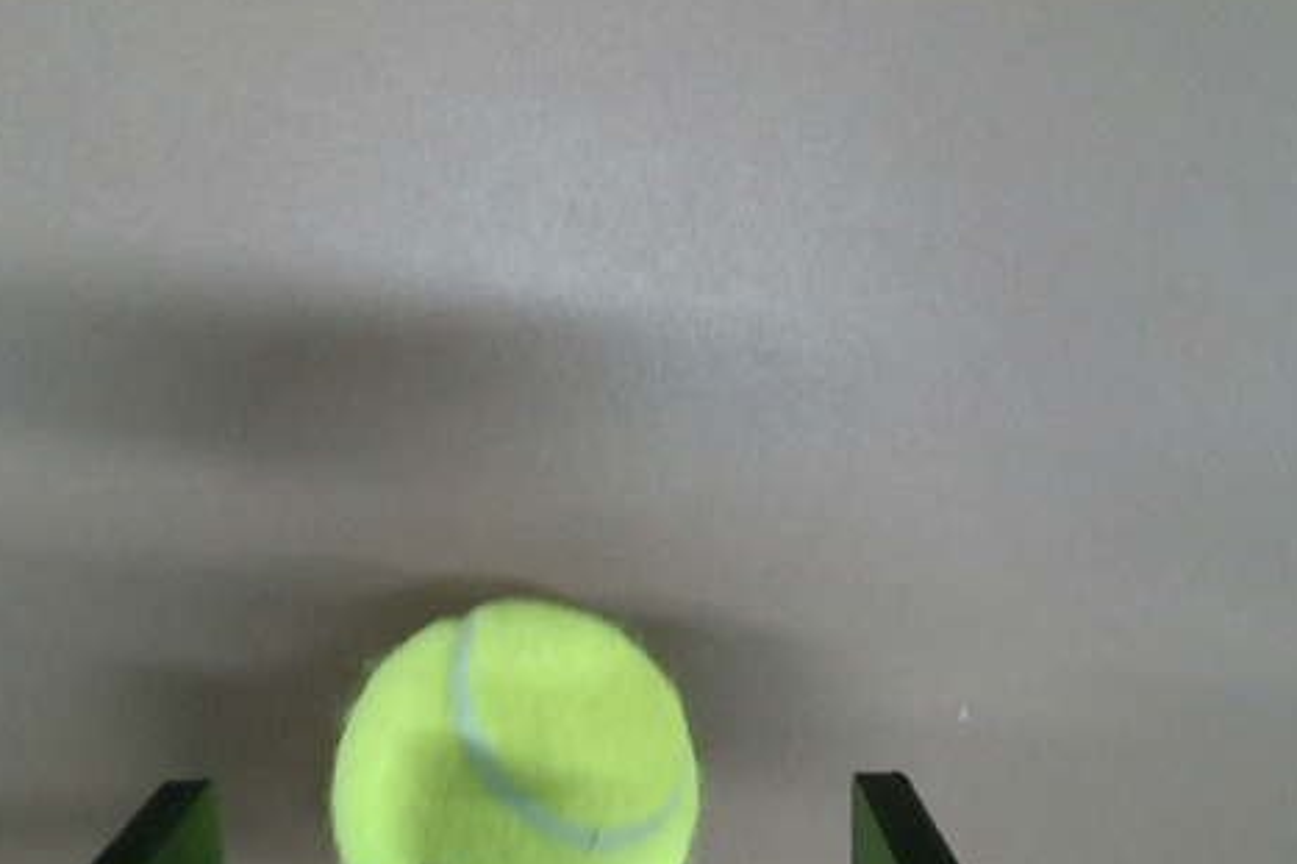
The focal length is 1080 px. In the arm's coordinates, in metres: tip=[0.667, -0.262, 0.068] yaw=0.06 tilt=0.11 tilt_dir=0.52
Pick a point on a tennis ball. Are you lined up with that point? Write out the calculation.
Tennis ball: pixel (512, 779)
Spot straight below the gripper: (534, 762)
Error right in the image ≈ -0.003 m
Error up in the image ≈ -0.003 m
Image right, in the arm's axes = (cos(yaw), sin(yaw)) = (cos(0.06), sin(0.06)) = (0.998, 0.060)
Image up, in the arm's axes = (-sin(yaw), cos(yaw)) = (-0.060, 0.998)
Move = error right × image right + error up × image up = -0.003 × (0.998, 0.060) + (-0.003) × (-0.060, 0.998) = (-0.003, -0.003) m
Target = tip + move = (0.667, -0.262) + (-0.003, -0.003) = (0.664, -0.265) m
Length of the move = √((-0.003)² + (-0.003)²) = 0.004 m
Lined up (within 0.02 m)? 0.004 < 0.02, so yes
